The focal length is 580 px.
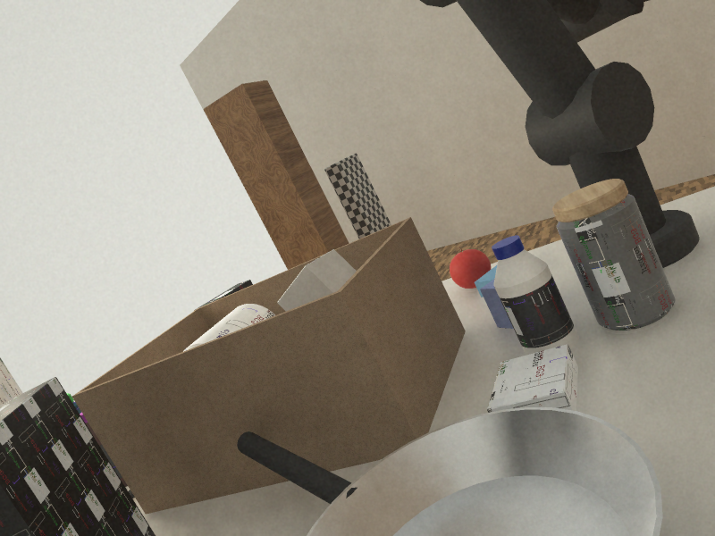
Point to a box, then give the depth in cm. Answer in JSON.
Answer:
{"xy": [537, 381], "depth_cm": 50.8}

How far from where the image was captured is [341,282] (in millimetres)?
685

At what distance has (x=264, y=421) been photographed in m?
0.598

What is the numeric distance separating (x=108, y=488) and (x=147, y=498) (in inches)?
5.42

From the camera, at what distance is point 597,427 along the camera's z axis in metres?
0.385

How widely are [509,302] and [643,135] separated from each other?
25.9 centimetres

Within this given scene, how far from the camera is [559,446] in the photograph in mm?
415

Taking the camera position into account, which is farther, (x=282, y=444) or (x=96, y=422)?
(x=96, y=422)

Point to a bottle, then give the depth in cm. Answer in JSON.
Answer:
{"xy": [531, 298], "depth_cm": 58.2}

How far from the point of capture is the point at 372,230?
2974mm

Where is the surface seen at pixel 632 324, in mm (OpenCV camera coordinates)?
(266, 55, 565)

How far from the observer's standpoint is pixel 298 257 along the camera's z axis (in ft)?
8.250

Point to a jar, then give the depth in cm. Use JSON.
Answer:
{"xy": [613, 255], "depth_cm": 54.9}

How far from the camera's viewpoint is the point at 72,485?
51.9cm

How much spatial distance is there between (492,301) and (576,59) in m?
0.291

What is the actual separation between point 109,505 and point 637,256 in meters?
0.555

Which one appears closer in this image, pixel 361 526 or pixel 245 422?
pixel 361 526

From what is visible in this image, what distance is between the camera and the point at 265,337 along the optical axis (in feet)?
1.843

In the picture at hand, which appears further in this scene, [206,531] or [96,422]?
[96,422]

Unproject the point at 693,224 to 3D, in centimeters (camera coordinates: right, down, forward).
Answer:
(39.2, -5.1, 68.3)
